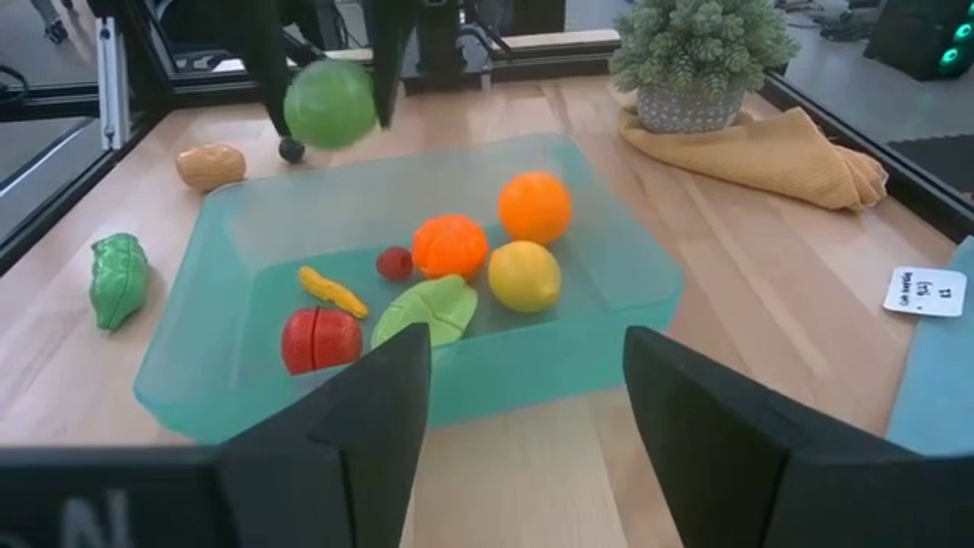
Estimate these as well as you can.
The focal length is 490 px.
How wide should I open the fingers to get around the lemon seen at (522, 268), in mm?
44 mm
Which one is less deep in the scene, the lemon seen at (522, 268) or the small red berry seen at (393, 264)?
the lemon
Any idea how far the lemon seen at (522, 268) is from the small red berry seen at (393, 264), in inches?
3.8 in
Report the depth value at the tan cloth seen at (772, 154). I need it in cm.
40.9 cm
